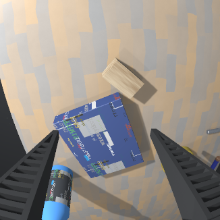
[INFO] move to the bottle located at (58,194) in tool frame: 7.9 centimetres left, then 23.0 centimetres down, then 9.8 centimetres forward
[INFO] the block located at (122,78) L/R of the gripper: right
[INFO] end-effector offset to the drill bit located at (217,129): 31.0 centimetres right, then 13.7 centimetres down, then 17.3 centimetres forward
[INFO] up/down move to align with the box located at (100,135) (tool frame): 11.0 centimetres down
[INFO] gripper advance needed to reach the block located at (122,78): 14.9 centimetres
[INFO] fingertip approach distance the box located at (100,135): 14.9 centimetres
